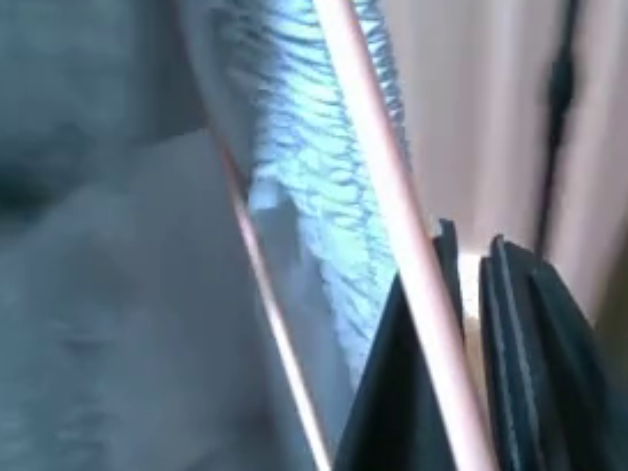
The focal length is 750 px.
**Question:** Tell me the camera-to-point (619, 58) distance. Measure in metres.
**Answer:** ~0.87 m

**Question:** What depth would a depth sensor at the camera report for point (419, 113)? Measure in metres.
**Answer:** ~1.18 m

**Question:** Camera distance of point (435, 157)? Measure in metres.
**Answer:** ~1.22 m

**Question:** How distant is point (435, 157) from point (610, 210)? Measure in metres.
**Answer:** ~0.30 m

